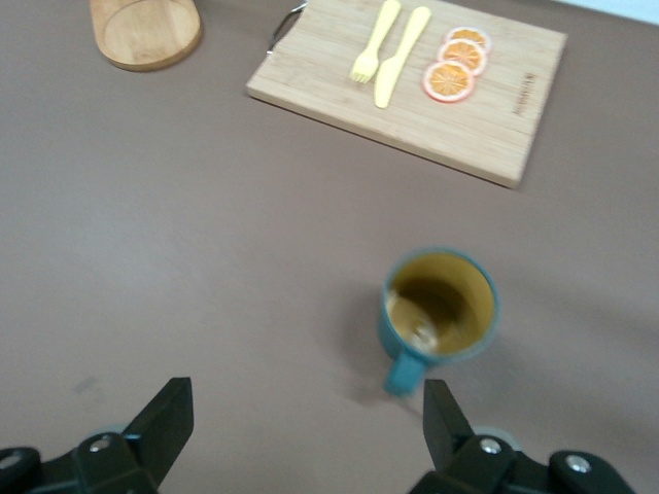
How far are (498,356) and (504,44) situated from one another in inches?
14.94

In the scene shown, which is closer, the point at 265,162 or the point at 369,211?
the point at 369,211

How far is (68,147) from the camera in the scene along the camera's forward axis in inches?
18.28

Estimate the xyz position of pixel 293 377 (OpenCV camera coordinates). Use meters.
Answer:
(-0.035, 0.112, 0.356)

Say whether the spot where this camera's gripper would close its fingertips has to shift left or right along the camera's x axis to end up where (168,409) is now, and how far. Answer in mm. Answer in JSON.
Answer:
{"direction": "left", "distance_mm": 44}

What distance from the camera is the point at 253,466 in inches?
12.92

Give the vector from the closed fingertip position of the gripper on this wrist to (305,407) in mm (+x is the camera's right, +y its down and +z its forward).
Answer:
(-14, 73, 181)

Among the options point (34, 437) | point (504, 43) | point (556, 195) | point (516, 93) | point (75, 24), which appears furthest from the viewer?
point (75, 24)

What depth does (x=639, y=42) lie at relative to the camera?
0.508 meters

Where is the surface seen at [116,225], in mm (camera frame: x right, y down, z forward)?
(-229, -27, 421)

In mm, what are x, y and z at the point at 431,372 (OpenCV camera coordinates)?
(88, 108, 355)

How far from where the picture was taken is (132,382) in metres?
0.357

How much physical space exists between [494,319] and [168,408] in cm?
22.7

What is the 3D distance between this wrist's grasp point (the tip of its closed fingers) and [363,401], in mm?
198

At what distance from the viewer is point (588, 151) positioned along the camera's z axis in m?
0.444

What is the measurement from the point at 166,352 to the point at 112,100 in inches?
13.02

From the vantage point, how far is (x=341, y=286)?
388 mm

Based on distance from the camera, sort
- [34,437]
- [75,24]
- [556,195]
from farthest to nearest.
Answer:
[75,24], [556,195], [34,437]

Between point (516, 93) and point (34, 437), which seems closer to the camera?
point (34, 437)

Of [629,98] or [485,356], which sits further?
[629,98]

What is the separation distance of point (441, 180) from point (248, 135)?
22.6cm

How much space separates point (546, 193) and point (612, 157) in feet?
0.309

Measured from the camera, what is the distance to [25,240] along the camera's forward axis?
1.368 ft

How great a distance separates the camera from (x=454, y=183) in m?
0.431

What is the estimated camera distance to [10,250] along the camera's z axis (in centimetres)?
41.2

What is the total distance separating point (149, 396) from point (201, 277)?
0.383 ft

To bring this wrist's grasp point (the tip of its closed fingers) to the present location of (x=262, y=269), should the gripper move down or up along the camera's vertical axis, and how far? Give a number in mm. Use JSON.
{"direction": "up", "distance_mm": 45}
